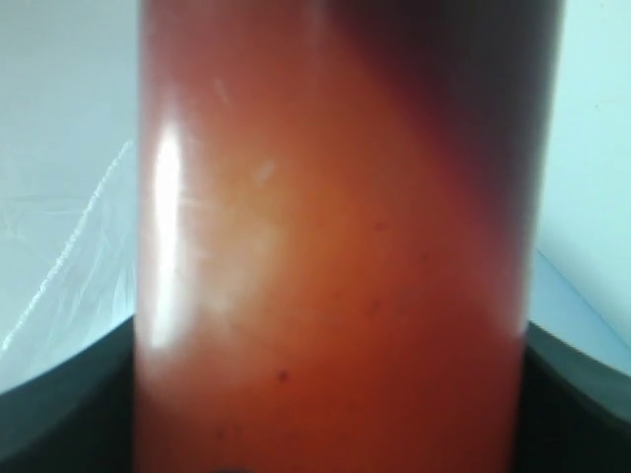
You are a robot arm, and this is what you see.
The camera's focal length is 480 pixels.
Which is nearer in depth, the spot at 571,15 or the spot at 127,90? spot at 571,15
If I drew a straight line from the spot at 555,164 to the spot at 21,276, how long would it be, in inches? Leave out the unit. 18.9
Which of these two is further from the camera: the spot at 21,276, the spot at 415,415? spot at 21,276
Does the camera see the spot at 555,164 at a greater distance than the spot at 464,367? Yes
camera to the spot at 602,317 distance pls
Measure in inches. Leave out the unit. 21.8
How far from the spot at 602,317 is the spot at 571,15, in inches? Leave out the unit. 16.8
